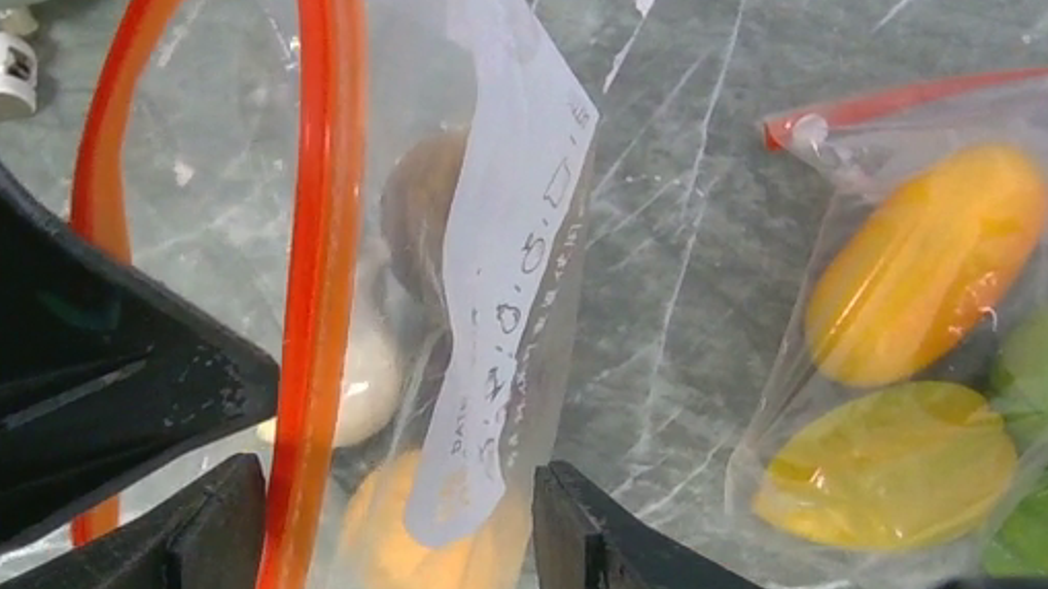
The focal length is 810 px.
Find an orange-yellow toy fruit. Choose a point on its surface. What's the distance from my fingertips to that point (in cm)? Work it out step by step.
Where the fingertips would meet: pixel (412, 466), depth ≈ 14.9 cm
Orange-yellow toy fruit: pixel (937, 256), depth ≈ 29.8 cm
Forward = object depth − fingertip depth = 29.8 − 14.9 = 14.9 cm
Right of the fingertips ≈ 19.2 cm
Down from the fingertips ≈ -6.1 cm
Total distance = √(forward² + right² + down²) = √(14.9² + 19.2² + (-6.1)²) = 25.1 cm
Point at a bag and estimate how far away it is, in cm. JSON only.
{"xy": [911, 421], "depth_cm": 30.8}
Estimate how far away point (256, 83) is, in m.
0.429
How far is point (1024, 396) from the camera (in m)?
0.304
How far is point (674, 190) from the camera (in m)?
0.385
